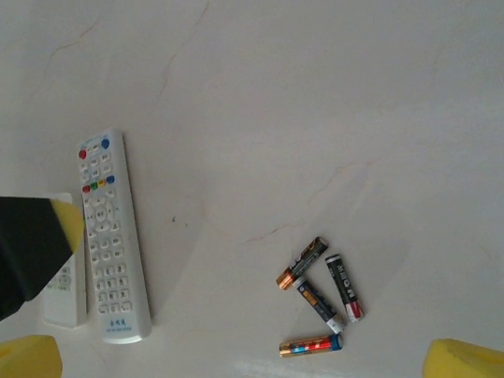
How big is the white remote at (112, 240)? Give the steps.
Physical span ≈ 18.2 cm
Opposite edges: (96, 136), (128, 343)
Apparent span = √((128 − 96)² + (343 − 136)²) = 209 px
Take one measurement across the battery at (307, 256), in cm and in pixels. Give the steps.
Physical span ≈ 4.5 cm
Opposite edges: (279, 286), (324, 239)
Apparent span = √((324 − 279)² + (286 − 239)²) = 65 px
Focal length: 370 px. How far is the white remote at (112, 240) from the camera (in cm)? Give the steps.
Distance from the camera = focal length × physical span ÷ apparent span = 370 × 18.2 ÷ 209 = 32.2 cm
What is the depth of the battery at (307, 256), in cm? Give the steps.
Distance from the camera = focal length × physical span ÷ apparent span = 370 × 4.5 ÷ 65 = 25.6 cm
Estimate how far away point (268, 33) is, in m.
0.257
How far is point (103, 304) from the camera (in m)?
0.317
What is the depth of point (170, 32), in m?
0.299
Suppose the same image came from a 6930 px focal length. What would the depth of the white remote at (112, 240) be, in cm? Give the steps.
Distance from the camera = focal length × physical span ÷ apparent span = 6930 × 18.2 ÷ 209 = 603.5 cm
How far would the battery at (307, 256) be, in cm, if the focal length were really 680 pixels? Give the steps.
Distance from the camera = focal length × physical span ÷ apparent span = 680 × 4.5 ÷ 65 = 47.1 cm
